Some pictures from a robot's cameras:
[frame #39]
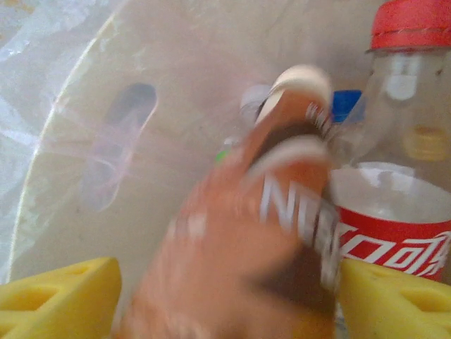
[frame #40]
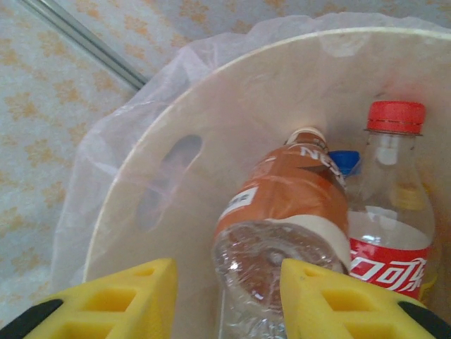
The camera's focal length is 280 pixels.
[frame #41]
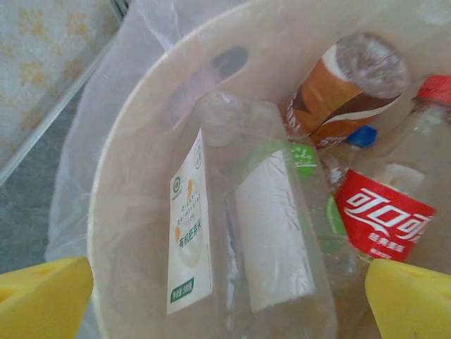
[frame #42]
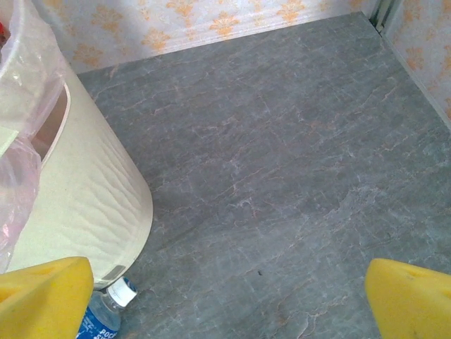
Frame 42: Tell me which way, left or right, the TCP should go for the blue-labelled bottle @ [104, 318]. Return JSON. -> {"estimate": "left"}
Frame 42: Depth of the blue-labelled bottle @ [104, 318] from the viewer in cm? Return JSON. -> {"estimate_cm": 31.7}
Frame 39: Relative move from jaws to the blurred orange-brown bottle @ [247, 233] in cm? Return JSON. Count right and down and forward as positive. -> {"right_cm": 0.4, "down_cm": -2.7, "forward_cm": -1.4}
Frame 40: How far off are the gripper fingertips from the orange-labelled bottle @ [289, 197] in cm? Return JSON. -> {"estimate_cm": 4.5}
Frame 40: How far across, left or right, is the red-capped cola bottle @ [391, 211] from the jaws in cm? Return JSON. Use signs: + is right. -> {"right_cm": 9.4}
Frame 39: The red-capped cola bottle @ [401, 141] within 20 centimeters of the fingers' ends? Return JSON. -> {"estimate": true}
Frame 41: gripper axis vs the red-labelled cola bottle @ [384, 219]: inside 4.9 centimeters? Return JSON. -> {"estimate": false}
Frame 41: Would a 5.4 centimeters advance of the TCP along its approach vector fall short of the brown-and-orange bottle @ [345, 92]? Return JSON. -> {"estimate": true}
